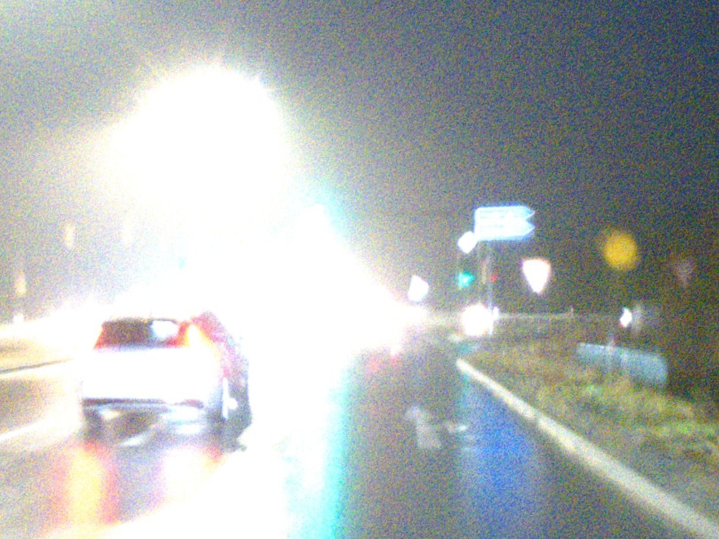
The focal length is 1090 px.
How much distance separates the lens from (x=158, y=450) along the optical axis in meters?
12.2

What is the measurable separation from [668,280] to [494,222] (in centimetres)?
895

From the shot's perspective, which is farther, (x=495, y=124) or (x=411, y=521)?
(x=495, y=124)

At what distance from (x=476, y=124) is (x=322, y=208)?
7.79 m

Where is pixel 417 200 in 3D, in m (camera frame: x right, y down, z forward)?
(2.57, -2.95, 48.84)

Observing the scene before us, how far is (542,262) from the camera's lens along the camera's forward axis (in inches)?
1920

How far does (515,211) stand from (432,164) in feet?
13.9

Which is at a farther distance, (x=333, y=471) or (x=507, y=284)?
(x=507, y=284)

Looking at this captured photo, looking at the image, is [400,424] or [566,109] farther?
[566,109]

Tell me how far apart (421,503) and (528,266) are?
135 feet

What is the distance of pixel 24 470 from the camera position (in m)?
10.1

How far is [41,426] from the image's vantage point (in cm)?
1391

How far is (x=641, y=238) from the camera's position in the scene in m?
18.8

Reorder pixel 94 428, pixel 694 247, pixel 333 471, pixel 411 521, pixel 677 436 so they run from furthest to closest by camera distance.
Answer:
pixel 694 247 > pixel 94 428 > pixel 677 436 > pixel 333 471 > pixel 411 521

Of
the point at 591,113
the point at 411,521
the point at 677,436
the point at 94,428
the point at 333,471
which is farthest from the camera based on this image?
the point at 591,113

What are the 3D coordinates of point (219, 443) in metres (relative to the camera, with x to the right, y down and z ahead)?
(-1.52, 1.82, 12.02)

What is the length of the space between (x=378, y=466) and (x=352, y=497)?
1730 millimetres

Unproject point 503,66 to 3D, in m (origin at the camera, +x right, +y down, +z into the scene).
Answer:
(6.34, -8.46, 47.86)

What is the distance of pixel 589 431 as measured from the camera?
39.4 ft

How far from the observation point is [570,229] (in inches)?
1899

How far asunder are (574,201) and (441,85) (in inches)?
300

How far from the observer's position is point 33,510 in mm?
8117

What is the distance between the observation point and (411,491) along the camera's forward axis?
29.2ft
